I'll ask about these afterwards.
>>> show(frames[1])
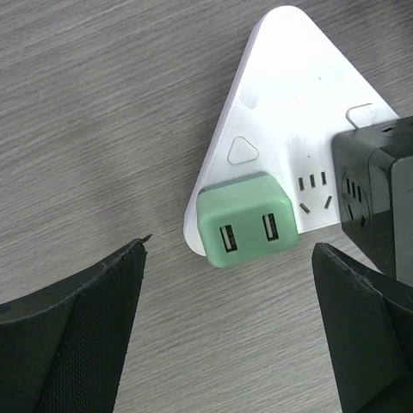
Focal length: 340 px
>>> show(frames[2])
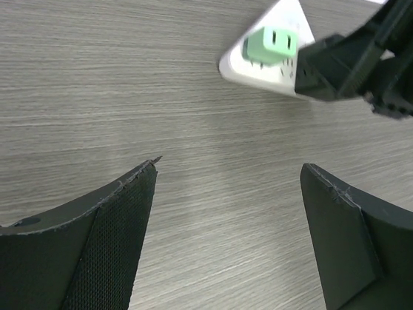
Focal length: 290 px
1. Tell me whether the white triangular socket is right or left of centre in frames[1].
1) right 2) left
1
